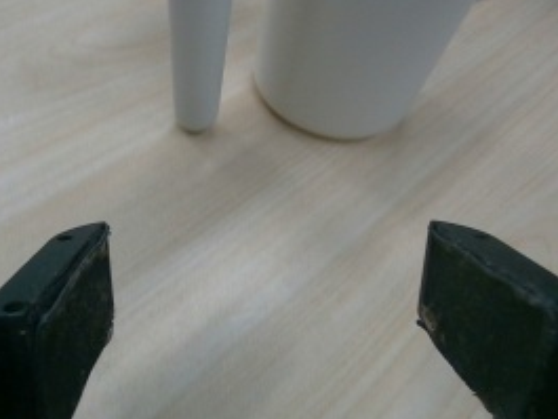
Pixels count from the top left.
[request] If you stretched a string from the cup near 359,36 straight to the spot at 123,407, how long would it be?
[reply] The distance is about 5.2 inches.
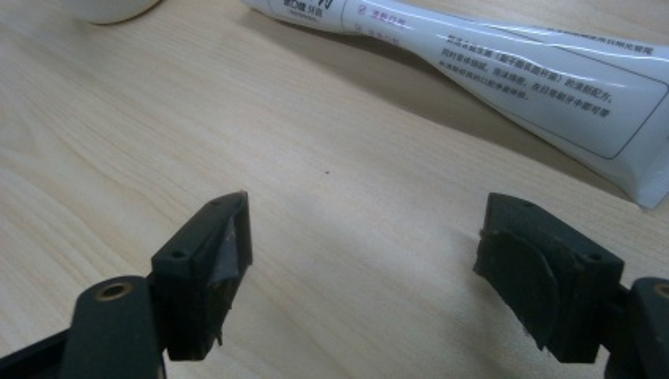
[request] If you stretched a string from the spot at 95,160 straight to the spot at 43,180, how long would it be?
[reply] The distance is about 1.0 inches.
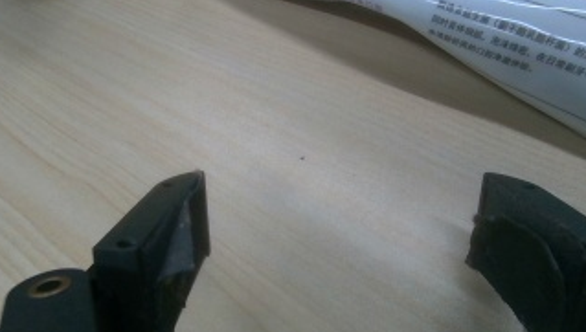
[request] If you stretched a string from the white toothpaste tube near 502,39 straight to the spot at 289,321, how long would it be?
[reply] The distance is about 4.0 inches.
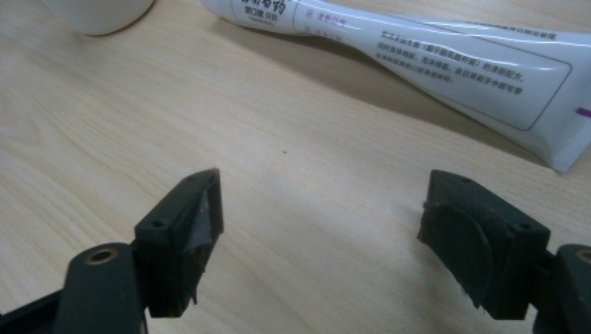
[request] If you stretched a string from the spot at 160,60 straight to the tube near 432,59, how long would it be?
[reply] The distance is about 6.0 inches.
